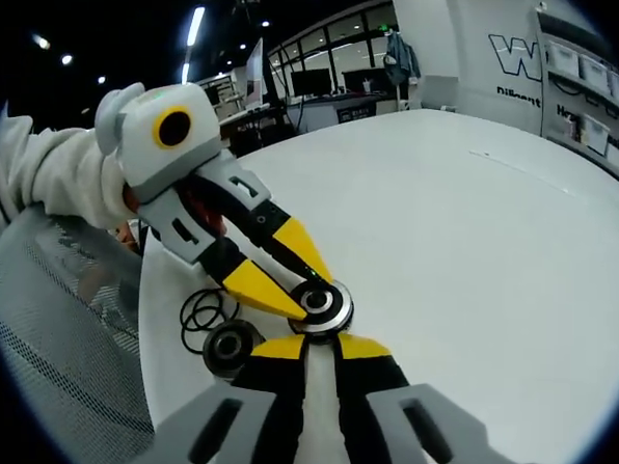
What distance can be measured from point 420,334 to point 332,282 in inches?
2.59

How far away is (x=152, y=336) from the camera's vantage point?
143 millimetres

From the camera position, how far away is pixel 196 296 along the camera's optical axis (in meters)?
0.178

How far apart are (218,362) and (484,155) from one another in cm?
50.1

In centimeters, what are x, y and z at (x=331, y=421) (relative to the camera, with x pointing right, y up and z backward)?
(1.1, -9.9, -8.3)

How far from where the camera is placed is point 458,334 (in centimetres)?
10.3

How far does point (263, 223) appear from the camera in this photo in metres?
0.140

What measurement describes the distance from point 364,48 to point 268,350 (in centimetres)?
408.5

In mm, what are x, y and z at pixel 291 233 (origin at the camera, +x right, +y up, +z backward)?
(-11, -1, -139)

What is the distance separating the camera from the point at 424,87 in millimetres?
1697

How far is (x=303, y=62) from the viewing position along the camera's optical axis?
11.474 feet

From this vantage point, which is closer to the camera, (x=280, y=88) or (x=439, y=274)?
(x=439, y=274)

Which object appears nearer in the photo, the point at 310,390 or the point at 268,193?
the point at 310,390

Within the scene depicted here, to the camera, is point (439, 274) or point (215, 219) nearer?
point (439, 274)

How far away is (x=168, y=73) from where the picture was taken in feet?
9.705

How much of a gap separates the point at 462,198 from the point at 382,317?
185 mm

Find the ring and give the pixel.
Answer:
(341,312)

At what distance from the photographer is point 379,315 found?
0.432 feet
